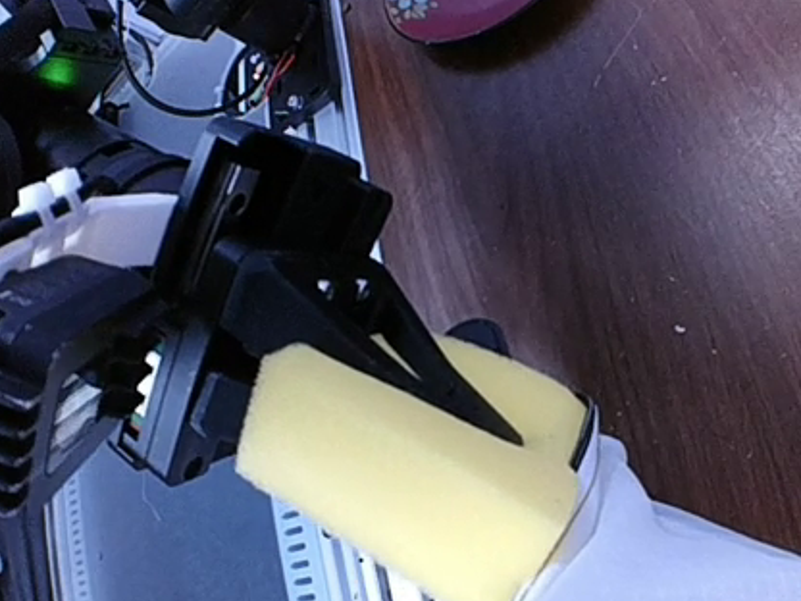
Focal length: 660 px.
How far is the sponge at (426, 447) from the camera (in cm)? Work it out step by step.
Actual size ≈ 6.8 cm
Edges: (275, 353), (561, 532)
Size in pixels = √((561 - 275)² + (532 - 353)²) = 337 px
Depth = focal length × actual size / size in pixels = 660 × 6.8 / 337 = 13.3 cm
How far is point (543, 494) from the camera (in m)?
0.125
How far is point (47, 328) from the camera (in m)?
0.083
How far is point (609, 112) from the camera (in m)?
0.324
